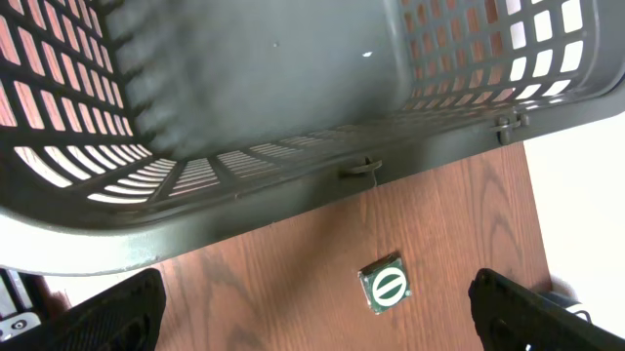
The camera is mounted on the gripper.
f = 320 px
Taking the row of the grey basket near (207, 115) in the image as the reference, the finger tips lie below it.
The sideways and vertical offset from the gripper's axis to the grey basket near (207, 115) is 4.9 inches left and 1.0 inches down.
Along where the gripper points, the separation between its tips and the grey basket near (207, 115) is 11.5 inches.
